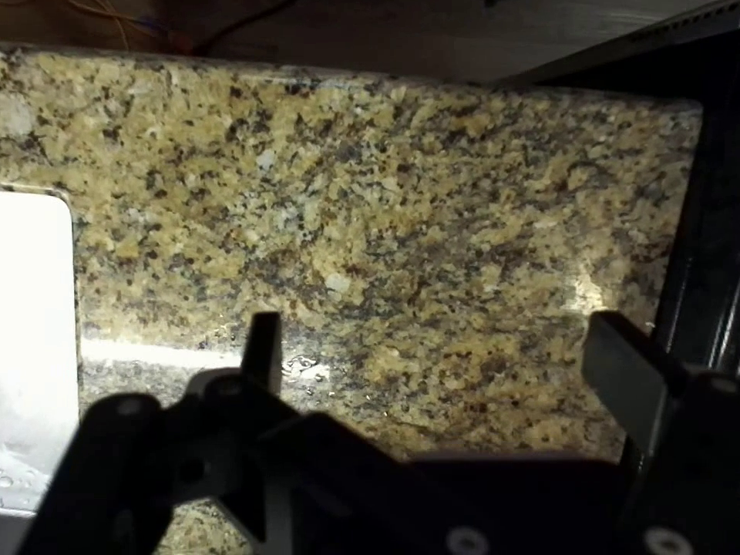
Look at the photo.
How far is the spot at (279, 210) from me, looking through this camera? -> 37.1 centimeters
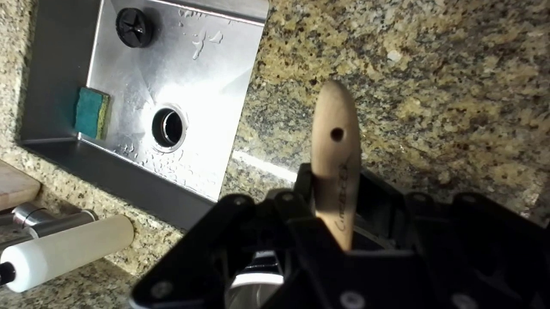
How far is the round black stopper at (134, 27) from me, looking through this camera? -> 69.2 centimeters
